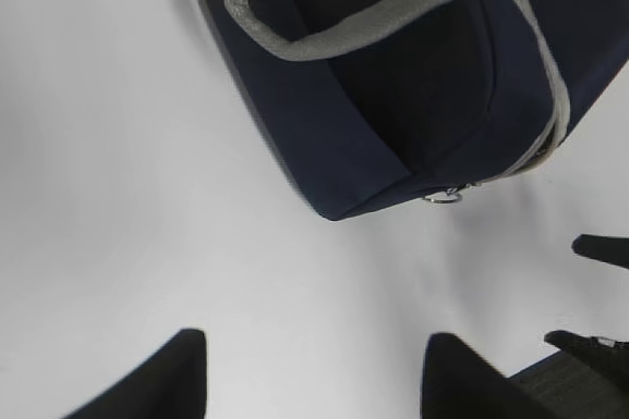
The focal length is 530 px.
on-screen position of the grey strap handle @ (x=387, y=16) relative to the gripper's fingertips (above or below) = above
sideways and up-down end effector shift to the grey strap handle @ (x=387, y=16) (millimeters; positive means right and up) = 29, 81
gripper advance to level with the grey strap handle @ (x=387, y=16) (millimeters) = 148
